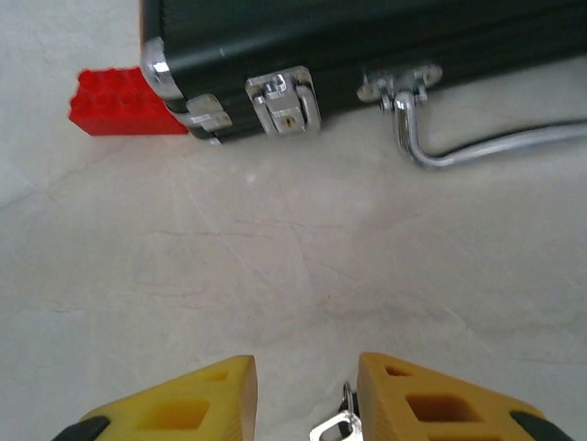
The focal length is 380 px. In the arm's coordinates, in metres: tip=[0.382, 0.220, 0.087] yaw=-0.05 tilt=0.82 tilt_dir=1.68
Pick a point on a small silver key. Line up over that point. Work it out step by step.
Small silver key: pixel (331, 435)
Spot straight below the gripper: (334, 372)
Error right in the image ≈ -0.003 m
Error up in the image ≈ -0.024 m
Image right, in the arm's axes = (cos(yaw), sin(yaw)) = (cos(-0.05), sin(-0.05)) = (0.999, -0.050)
Image up, in the arm's axes = (-sin(yaw), cos(yaw)) = (0.050, 0.999)
Move = error right · image right + error up · image up = -0.003 · (0.999, -0.050) + (-0.024) · (0.050, 0.999) = (-0.004, -0.024) m
Goal = tip + move = (0.382, 0.220) + (-0.004, -0.024) = (0.378, 0.196) m
Length of the move = √((-0.004)² + (-0.024)²) = 0.024 m
Lined up before the move (within 0.02 m)? 0.024 ≥ 0.02, so no
